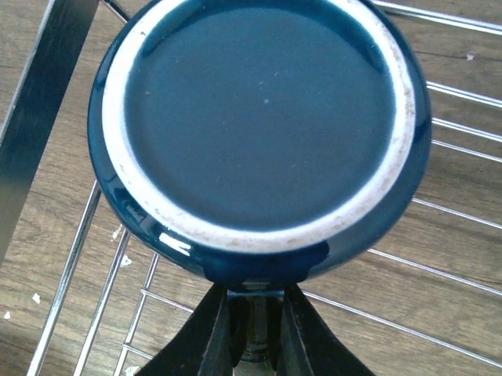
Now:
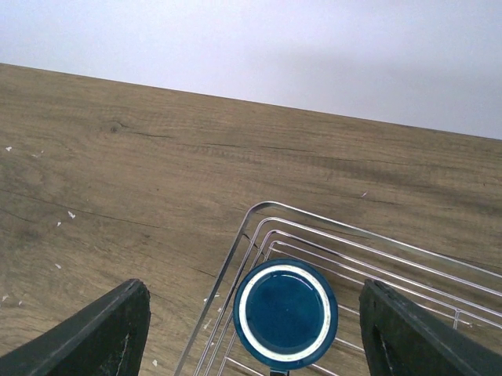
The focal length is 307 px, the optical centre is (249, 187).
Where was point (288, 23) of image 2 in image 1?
out of view
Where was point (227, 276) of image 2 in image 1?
hidden
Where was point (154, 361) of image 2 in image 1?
[35, 296]
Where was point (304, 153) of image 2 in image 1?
out of view
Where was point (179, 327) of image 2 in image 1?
[69, 238]
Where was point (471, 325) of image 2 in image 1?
out of view
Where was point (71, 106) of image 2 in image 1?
out of view
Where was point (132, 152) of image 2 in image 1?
out of view
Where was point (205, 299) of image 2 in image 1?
hidden
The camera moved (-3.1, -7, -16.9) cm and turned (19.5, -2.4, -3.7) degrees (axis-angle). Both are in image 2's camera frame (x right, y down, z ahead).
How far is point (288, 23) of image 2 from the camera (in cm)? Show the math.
Same point in image 1: out of view, so can't triangulate
Depth ≈ 32.7 cm
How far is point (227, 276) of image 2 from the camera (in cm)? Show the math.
Same point in image 1: hidden, so can't triangulate
Depth ≈ 36.4 cm
